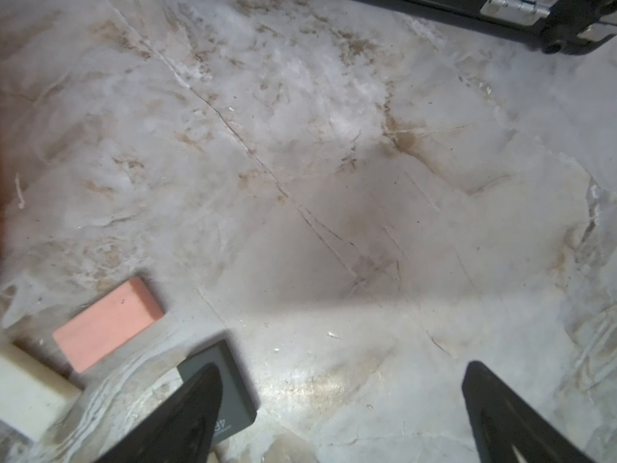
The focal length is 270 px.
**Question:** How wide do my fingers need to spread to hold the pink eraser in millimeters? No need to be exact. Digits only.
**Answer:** 25

